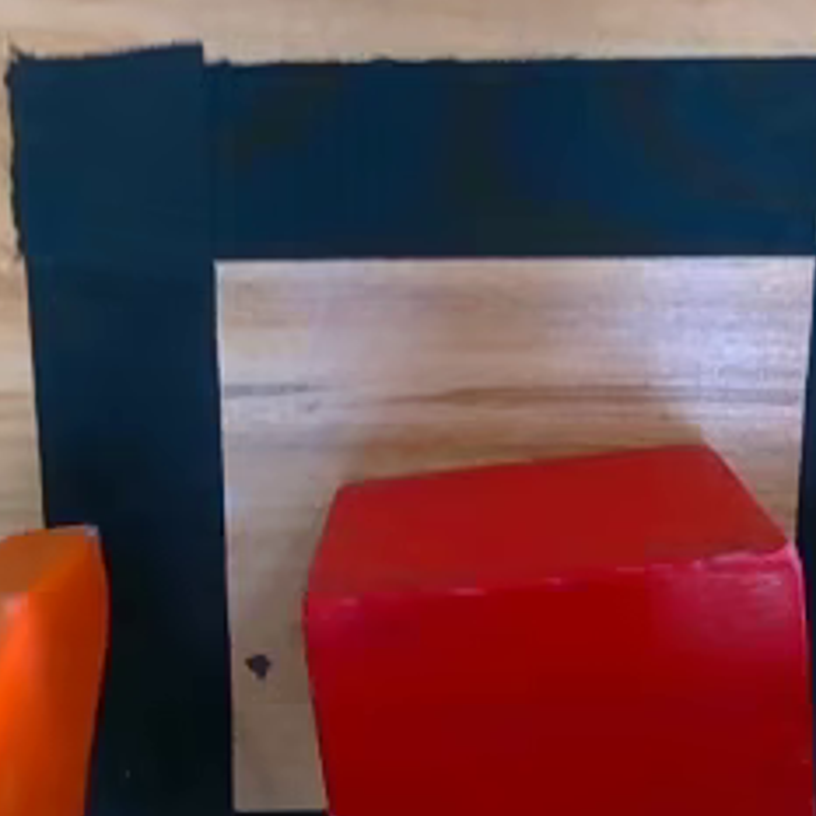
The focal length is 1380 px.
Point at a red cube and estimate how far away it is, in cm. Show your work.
Position in the image: (555, 670)
Edge pixels: (317, 705), (810, 682)
Apparent span = √((810 − 317)² + (705 − 682)²) = 494 px
Physical span ≈ 4.1 cm
Depth = focal length × physical span / apparent span = 1380 × 4.1 / 494 = 11.5 cm
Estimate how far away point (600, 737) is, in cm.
11.6
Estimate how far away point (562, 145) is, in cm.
14.0
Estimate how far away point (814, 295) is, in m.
0.143
